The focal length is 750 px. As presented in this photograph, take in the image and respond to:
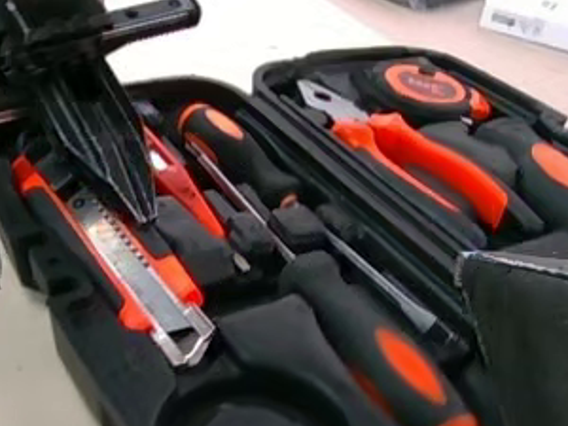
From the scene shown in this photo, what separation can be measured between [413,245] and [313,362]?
77 millimetres

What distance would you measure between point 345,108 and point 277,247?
0.124 metres

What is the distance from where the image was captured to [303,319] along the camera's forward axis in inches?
10.16

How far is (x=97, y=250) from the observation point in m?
0.263

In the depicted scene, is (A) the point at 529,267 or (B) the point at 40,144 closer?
(A) the point at 529,267

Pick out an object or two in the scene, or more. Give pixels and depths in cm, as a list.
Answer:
- orange-and-black utility knife (124, 256): 26.3 cm

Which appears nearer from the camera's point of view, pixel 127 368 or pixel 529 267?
pixel 529 267

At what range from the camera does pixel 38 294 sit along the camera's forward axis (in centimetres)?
27.0

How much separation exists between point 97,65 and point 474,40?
1.216ft

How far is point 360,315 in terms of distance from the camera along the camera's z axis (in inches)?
10.36

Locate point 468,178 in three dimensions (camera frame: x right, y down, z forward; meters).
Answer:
(0.080, -0.015, 0.345)

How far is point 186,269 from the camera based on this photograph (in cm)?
26.8

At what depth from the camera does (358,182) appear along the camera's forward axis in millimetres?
326

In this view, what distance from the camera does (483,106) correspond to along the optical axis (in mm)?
422

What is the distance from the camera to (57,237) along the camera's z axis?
26.5 cm

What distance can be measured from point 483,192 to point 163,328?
0.536 ft

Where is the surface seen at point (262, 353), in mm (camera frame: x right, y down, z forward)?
(-7, 45, 242)

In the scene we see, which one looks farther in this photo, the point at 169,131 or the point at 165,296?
the point at 169,131
